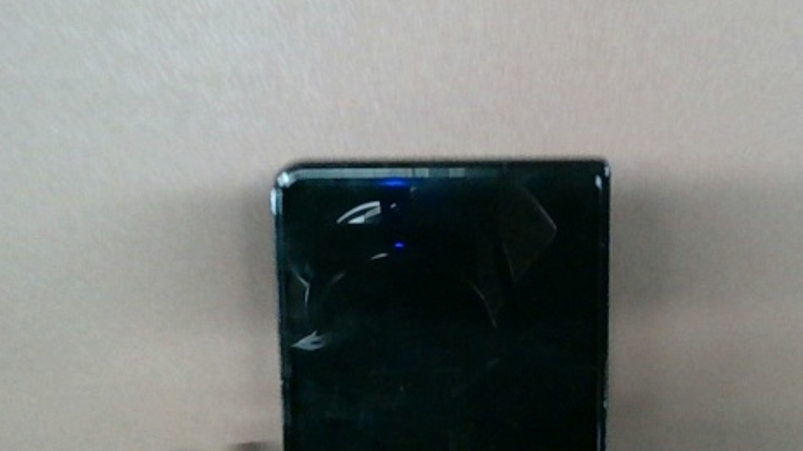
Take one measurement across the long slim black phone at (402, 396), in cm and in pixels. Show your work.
True size ~ 6.8 cm
Opposite edges: (281, 396), (606, 396)
Apparent size = 606 - 281 = 325 px
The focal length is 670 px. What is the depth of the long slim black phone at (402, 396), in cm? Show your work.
Distance = focal length * true size / apparent size = 670 * 6.8 / 325 = 14.0 cm
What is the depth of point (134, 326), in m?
0.15
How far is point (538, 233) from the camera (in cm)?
13.8
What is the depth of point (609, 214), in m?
0.14
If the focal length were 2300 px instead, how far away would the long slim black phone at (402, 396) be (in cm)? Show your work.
Distance = focal length * true size / apparent size = 2300 * 6.8 / 325 = 48.1 cm
